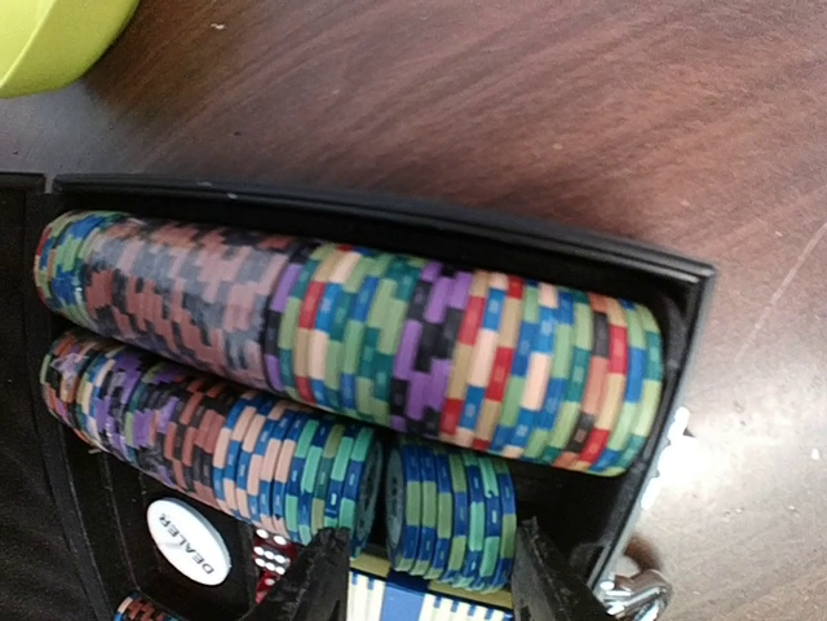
How far the fingers are from the white dealer disc? Answer in meters. roughly 0.132 m
Depth to the black case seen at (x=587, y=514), please. Answer in meters. roughly 0.095 m
How far do you have to raise or lower the gripper, in its own frame, to point straight at the black case? Answer in meters. 0.005 m up
